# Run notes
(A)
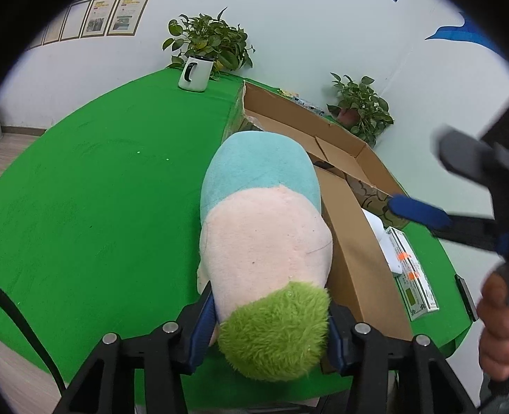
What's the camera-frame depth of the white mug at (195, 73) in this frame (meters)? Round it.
That's 0.51 meters.

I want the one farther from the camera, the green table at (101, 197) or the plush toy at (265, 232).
The farther one is the green table.

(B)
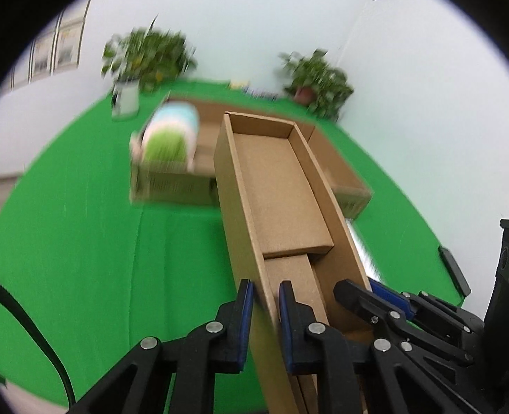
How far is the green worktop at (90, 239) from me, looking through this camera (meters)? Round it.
The camera is 0.24 meters from the green worktop at (90, 239).

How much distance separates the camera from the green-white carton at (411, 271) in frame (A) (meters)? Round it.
0.27 meters from the camera.

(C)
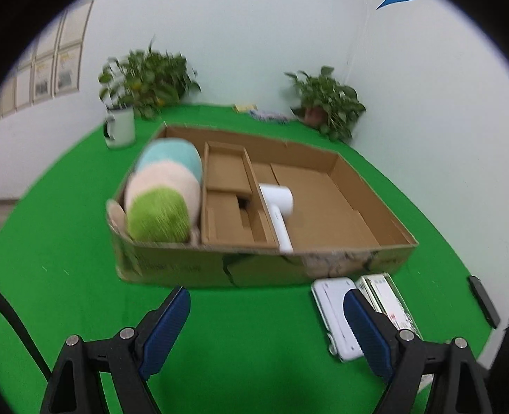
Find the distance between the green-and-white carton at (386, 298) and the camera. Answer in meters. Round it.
0.23 meters or so.

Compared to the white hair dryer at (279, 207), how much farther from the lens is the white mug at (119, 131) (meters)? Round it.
Close to 0.14 meters.

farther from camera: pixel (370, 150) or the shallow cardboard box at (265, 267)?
I think pixel (370, 150).

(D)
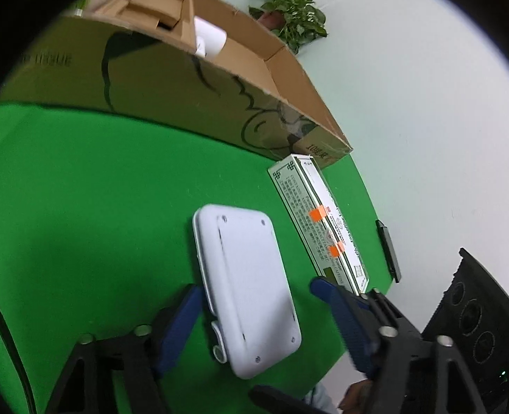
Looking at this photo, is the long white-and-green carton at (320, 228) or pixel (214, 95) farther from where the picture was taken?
The more distant is the long white-and-green carton at (320, 228).

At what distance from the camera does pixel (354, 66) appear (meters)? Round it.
It's about 0.69 meters away.

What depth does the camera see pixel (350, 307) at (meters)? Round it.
I'd estimate 0.09 meters.

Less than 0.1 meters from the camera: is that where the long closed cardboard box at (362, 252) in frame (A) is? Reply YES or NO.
NO

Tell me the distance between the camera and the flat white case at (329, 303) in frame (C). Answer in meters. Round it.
Its depth is about 0.22 meters.

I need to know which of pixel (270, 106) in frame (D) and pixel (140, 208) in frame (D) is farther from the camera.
It's pixel (270, 106) in frame (D).

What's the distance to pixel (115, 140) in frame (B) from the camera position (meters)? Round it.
Its depth is about 0.42 meters.

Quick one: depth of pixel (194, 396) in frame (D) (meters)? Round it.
Approximately 0.08 meters.

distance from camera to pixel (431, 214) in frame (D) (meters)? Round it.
Pixel (431, 214) in frame (D) sits about 0.50 meters away.

